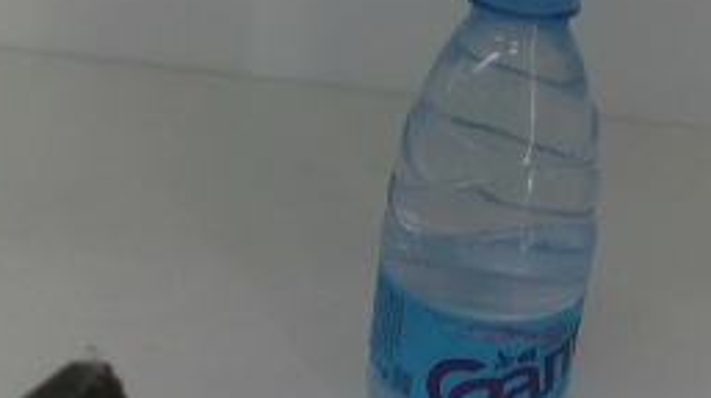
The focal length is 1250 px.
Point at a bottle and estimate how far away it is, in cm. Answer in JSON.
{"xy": [491, 225], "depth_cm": 35.4}
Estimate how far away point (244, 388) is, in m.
0.42
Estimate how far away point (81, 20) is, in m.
0.63
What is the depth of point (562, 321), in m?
0.37
